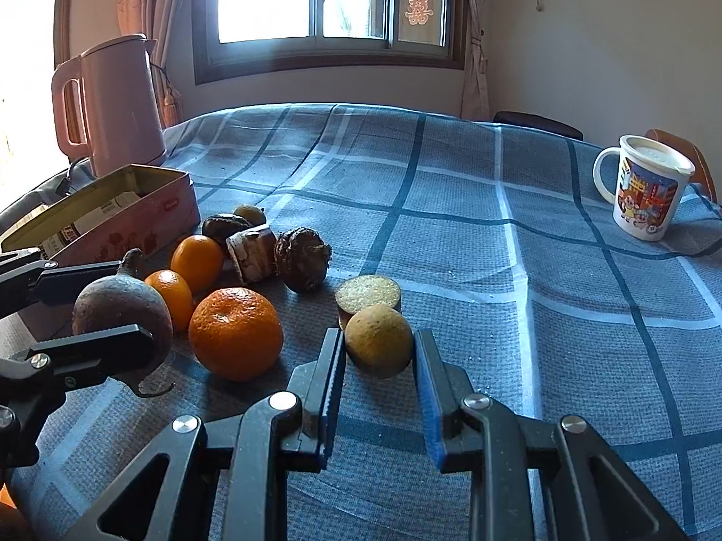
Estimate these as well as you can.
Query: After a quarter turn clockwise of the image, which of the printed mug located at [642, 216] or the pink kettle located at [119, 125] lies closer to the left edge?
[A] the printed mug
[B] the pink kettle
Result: [A]
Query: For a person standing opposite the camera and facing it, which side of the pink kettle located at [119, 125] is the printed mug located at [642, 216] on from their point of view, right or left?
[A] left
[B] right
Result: [A]
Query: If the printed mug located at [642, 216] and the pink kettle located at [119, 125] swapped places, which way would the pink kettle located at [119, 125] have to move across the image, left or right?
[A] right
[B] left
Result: [A]
